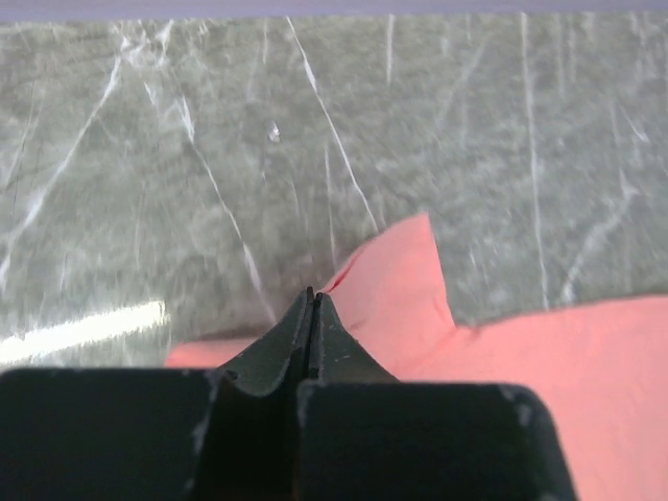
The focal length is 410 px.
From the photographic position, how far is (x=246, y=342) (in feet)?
0.895

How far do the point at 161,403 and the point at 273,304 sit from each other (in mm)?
251

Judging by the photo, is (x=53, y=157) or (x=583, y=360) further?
(x=583, y=360)

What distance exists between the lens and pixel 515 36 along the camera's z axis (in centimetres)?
38.7

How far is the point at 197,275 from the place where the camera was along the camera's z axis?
0.878ft

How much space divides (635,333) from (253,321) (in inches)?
14.45

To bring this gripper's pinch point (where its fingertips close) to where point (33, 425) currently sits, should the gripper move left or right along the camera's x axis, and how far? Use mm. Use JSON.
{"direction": "left", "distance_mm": 17}

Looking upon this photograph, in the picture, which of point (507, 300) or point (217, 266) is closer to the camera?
point (217, 266)

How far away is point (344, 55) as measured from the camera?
323 millimetres

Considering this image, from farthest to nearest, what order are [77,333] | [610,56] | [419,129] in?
[610,56] > [419,129] > [77,333]

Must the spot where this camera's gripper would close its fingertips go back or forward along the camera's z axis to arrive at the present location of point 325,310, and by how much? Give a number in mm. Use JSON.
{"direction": "back", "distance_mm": 27}

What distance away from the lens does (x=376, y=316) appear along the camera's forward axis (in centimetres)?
31.2

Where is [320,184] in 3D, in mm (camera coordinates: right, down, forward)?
(-9, -51, 303)

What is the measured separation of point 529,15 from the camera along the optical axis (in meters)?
0.396

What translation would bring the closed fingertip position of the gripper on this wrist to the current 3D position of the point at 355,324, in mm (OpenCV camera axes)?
(23, 35, 157)

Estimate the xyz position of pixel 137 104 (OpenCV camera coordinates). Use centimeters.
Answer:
(-12.9, -9.8, 26.7)

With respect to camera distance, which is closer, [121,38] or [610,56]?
[121,38]

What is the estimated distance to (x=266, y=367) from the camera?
0.081 metres

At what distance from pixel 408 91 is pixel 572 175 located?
185 millimetres

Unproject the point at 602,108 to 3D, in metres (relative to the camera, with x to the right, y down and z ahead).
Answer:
(0.278, -0.149, 0.415)

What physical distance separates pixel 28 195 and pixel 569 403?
439 mm

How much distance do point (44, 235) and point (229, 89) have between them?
6.00 inches

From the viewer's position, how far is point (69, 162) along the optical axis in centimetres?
25.1

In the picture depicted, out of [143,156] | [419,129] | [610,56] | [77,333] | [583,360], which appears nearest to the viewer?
[77,333]

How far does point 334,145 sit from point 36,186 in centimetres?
19.7

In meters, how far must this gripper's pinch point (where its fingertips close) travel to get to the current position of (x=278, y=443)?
0.094

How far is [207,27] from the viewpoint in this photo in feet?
0.948
